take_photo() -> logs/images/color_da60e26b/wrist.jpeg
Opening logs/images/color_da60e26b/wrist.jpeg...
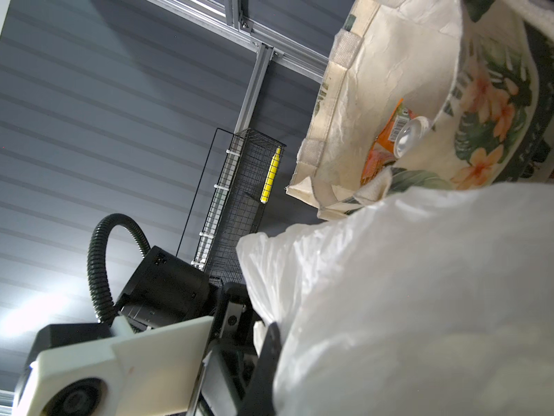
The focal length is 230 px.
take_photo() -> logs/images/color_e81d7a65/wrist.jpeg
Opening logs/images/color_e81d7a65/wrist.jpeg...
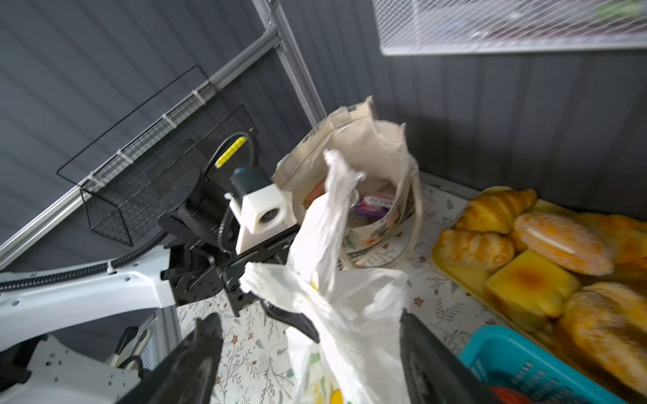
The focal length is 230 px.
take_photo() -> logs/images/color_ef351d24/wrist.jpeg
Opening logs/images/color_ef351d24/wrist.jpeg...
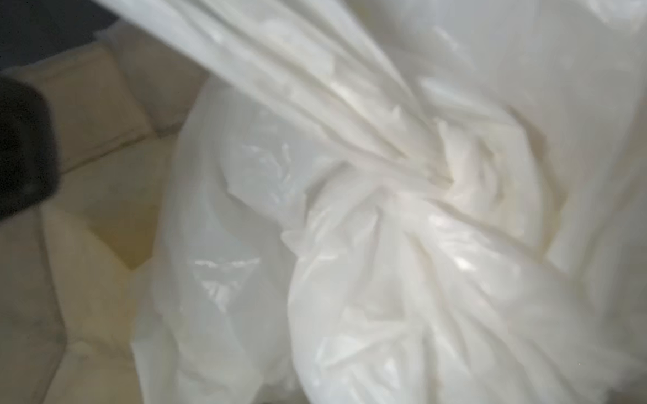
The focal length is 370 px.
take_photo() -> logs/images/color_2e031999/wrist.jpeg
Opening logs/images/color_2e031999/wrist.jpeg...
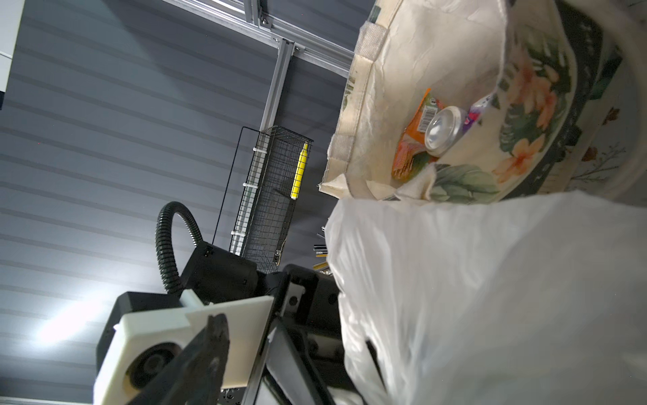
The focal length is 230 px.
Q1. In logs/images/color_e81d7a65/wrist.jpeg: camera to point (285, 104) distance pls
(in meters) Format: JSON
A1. {"answer_m": 0.73}

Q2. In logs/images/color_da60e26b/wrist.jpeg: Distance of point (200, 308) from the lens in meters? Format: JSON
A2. {"answer_m": 0.20}

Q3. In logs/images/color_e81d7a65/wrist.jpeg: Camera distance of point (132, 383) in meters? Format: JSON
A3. {"answer_m": 0.40}

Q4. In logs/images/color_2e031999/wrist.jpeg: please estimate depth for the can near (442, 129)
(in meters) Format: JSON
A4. {"answer_m": 0.27}

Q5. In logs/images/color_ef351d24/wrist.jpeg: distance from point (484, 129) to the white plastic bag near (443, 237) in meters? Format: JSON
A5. {"answer_m": 0.02}

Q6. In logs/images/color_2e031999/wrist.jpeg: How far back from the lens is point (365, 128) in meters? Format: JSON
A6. {"answer_m": 0.34}

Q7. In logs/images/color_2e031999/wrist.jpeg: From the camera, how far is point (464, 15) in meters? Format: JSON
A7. {"answer_m": 0.25}

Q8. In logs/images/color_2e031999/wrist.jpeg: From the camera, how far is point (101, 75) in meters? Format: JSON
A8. {"answer_m": 0.53}

